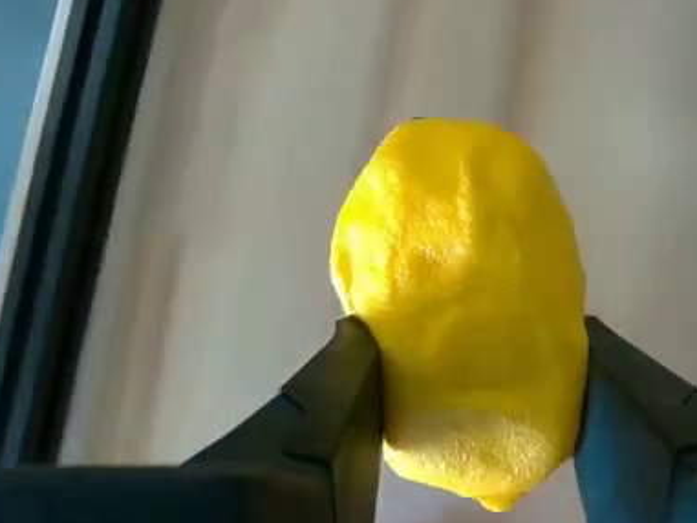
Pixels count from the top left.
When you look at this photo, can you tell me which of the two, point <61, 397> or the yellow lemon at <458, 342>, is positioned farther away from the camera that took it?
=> point <61, 397>
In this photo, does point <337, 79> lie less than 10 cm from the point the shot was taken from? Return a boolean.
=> false
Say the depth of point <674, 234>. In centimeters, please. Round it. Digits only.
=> 17
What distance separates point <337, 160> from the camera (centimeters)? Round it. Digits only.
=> 20
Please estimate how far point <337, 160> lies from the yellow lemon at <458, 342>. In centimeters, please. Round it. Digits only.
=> 12
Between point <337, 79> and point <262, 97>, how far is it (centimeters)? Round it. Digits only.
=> 3
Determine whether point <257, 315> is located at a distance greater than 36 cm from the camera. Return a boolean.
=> false
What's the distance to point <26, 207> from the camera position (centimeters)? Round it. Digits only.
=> 21
